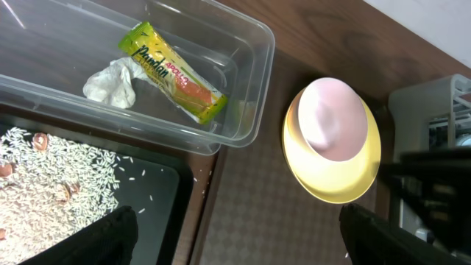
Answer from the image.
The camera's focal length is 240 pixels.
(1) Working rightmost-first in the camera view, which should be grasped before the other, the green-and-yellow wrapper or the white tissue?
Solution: the green-and-yellow wrapper
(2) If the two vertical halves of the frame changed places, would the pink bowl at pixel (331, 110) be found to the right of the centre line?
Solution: no
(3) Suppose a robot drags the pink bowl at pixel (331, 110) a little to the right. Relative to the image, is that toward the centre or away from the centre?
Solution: away from the centre
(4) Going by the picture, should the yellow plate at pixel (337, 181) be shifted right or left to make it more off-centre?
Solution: right
